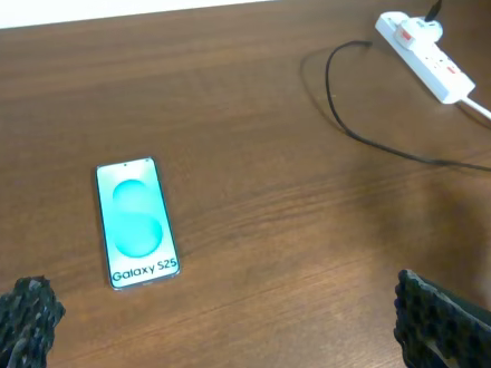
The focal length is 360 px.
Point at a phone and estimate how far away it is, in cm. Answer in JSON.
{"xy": [143, 261], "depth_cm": 36.6}
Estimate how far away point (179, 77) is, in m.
0.530
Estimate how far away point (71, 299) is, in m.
0.346
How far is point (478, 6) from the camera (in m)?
0.772
